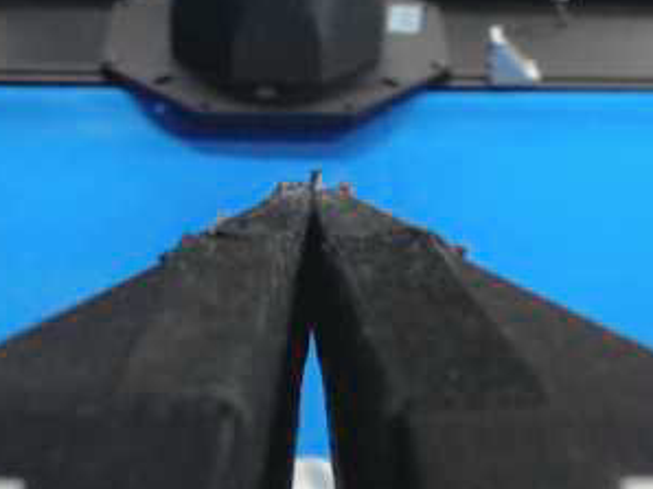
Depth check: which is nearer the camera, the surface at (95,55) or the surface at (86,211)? surface at (86,211)
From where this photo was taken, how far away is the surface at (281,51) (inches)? 28.9
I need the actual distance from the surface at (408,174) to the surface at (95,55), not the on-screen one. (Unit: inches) 8.5
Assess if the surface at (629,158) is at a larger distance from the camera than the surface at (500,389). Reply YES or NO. YES
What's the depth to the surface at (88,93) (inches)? 32.0
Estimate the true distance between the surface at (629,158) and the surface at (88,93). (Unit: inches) 12.3
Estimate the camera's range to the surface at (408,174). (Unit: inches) 29.6
